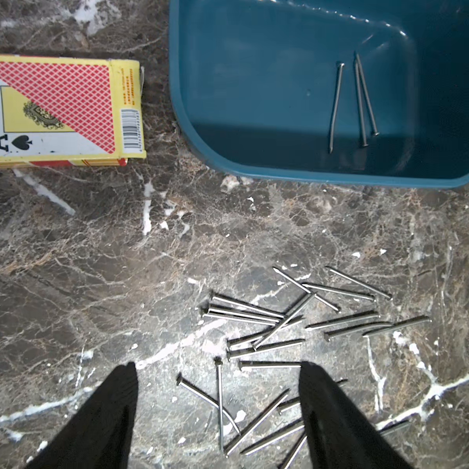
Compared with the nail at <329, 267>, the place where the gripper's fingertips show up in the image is lower.
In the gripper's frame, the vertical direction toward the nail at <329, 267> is down.
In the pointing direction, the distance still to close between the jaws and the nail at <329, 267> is 13.8 cm.
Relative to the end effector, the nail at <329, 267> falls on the right.
